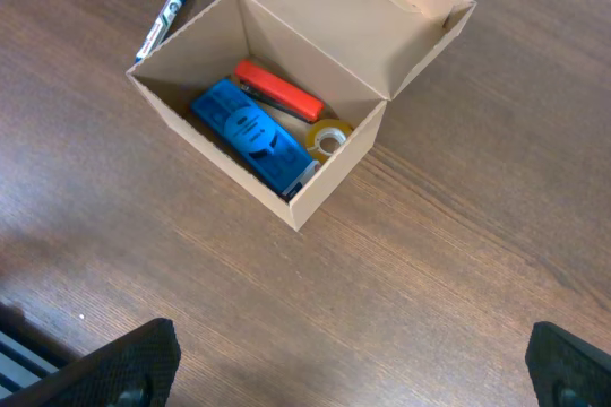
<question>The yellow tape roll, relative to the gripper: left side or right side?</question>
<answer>left</answer>
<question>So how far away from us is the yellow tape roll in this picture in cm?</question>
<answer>41.6 cm</answer>
